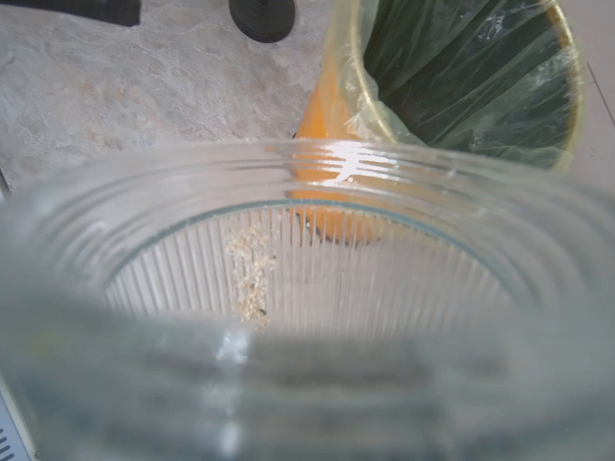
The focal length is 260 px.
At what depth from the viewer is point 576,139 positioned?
23.3 cm

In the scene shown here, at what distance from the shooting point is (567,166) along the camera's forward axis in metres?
0.230

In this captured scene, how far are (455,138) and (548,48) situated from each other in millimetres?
99

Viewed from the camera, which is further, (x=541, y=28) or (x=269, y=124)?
(x=269, y=124)

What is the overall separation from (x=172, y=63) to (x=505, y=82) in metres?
0.477

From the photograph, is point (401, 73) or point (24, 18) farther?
point (24, 18)

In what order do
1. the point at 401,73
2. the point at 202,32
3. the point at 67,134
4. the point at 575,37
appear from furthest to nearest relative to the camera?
1. the point at 202,32
2. the point at 67,134
3. the point at 401,73
4. the point at 575,37

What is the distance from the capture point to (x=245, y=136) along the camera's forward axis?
453 mm

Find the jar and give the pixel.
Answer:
(341, 168)

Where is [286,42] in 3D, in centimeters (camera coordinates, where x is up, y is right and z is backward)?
(32.9, -4.2, -50.3)

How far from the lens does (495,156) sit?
27.8 centimetres

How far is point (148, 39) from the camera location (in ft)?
1.434

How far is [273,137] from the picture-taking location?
1.526 feet

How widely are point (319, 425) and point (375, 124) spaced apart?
18.3 cm

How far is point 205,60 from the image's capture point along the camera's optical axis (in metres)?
0.456

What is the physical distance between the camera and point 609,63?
336mm

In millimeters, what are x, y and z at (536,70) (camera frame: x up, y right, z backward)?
(143, 220, -262)

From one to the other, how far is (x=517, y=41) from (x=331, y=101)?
207 millimetres
